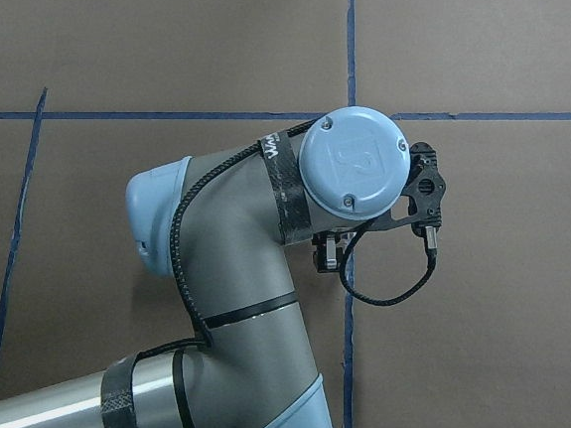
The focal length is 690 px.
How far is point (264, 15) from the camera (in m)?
0.948
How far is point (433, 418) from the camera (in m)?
0.764
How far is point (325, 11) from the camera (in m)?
0.950
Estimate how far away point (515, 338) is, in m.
0.796
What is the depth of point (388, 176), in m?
0.443
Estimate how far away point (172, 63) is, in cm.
92.5
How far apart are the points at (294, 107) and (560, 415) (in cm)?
49.1
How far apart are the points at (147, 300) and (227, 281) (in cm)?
40.9
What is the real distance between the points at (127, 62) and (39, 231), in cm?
25.1
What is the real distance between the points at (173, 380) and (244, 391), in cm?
4.9
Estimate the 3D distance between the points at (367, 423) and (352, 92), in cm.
41.4
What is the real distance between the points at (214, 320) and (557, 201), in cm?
53.0
